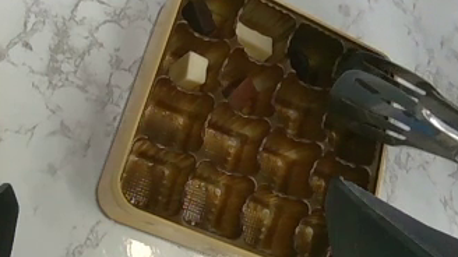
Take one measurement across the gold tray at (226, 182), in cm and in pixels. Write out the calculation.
True size ≈ 18.5 cm
Edge pixels: (212, 254), (300, 13)
Apparent size = sqrt((300 - 212)^2 + (254 - 13)^2) = 257 px
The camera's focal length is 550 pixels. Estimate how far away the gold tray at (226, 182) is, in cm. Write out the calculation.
Depth = focal length * true size / apparent size = 550 * 18.5 / 257 = 39.6 cm
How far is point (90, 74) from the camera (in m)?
0.393
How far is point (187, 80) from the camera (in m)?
0.373
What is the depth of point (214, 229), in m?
0.376
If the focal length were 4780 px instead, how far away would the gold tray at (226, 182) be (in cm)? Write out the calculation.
Depth = focal length * true size / apparent size = 4780 * 18.5 / 257 = 344.1 cm
